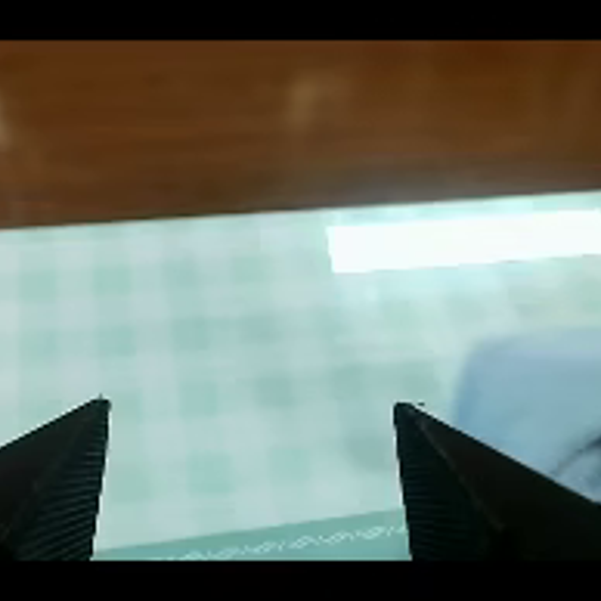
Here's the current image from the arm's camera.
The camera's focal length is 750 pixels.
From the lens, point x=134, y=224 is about 84.7 cm away.
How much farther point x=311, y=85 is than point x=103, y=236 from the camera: 18.7 cm.
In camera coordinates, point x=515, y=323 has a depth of 84.1 cm.
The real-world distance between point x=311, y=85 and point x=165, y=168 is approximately 25.1 cm.
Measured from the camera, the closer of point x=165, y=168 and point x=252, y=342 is point x=252, y=342.
